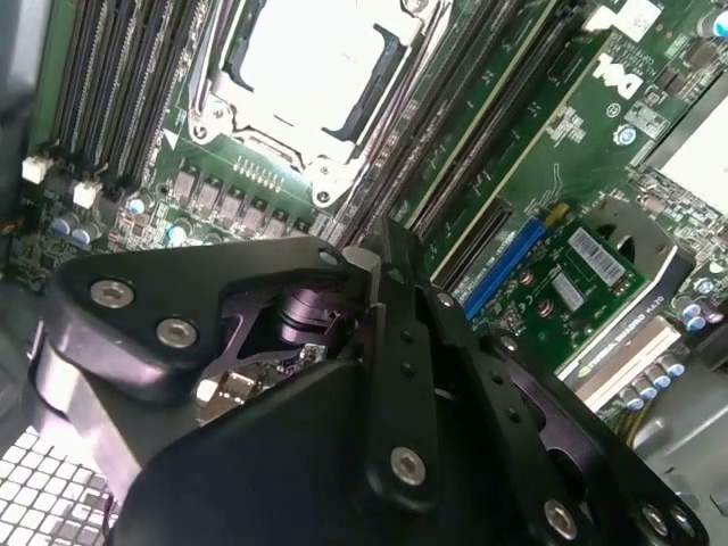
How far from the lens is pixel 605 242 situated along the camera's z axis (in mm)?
152

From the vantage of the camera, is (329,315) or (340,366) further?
(329,315)

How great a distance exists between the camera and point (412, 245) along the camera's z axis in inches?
6.04

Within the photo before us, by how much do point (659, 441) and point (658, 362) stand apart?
0.042 metres

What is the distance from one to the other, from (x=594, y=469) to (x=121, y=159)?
0.647ft

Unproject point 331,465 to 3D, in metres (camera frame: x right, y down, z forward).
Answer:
(-0.004, 0.028, 0.065)

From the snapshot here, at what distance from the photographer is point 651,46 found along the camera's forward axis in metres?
0.162

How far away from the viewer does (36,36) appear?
0.541ft

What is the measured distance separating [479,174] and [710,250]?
0.117 metres

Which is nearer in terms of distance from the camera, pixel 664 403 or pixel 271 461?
pixel 271 461

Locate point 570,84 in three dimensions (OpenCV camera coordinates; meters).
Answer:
(0.067, -0.059, 0.143)

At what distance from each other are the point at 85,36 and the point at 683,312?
0.278m

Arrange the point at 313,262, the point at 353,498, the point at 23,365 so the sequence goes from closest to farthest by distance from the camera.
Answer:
the point at 353,498 < the point at 313,262 < the point at 23,365

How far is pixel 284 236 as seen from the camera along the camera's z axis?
0.203 metres

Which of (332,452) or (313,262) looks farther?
(313,262)

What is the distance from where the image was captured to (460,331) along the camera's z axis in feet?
0.385

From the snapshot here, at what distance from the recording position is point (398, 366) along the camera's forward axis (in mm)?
85

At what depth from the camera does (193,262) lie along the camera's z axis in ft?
0.289

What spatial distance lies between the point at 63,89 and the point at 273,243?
5.14 inches

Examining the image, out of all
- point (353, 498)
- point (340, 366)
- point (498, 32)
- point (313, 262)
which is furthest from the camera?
point (498, 32)

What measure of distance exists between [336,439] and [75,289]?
46 millimetres

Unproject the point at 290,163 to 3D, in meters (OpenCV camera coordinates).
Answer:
(-0.029, -0.043, 0.184)

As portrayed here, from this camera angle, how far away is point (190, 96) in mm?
173
